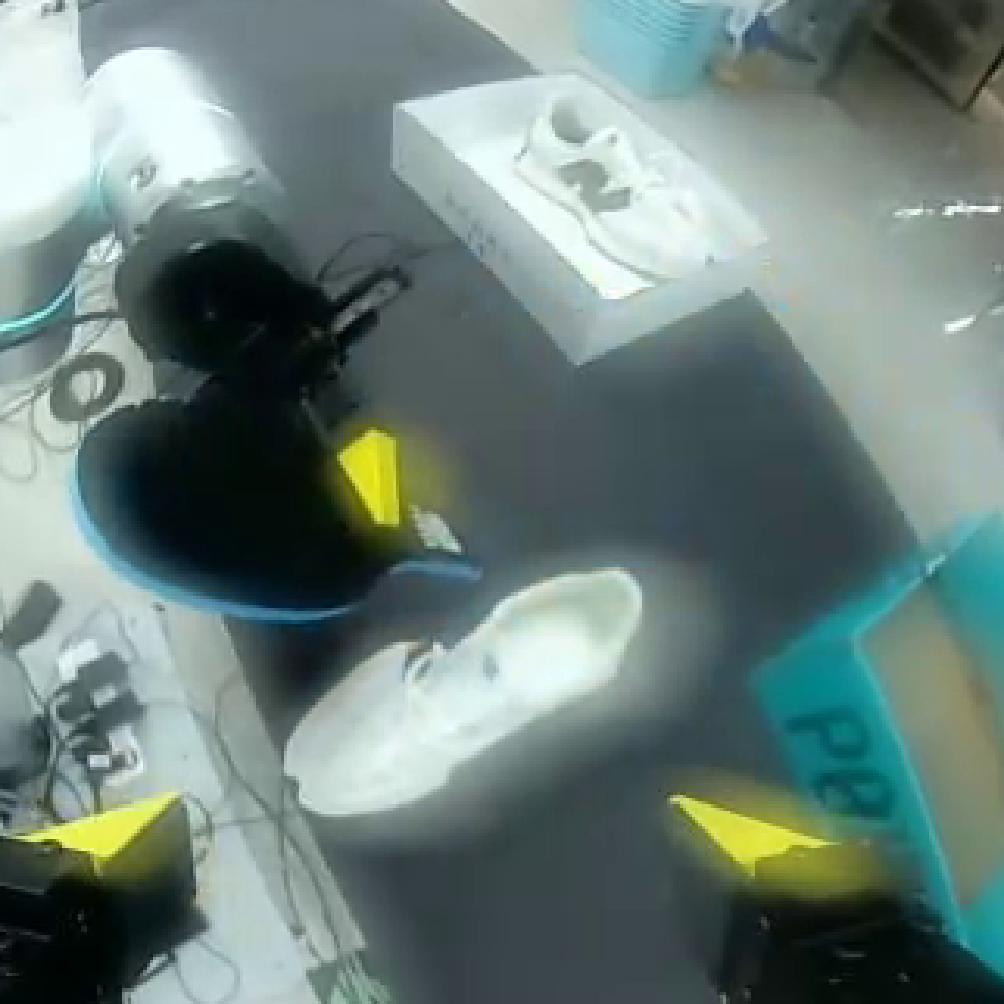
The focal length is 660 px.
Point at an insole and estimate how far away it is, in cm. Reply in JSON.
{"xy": [222, 516], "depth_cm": 19.4}
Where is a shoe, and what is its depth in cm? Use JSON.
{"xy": [463, 690], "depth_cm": 41.1}
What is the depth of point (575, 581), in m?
0.476
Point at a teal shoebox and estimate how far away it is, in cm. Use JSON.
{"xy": [955, 718], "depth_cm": 54.3}
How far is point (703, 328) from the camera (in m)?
0.677
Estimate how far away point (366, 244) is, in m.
0.676
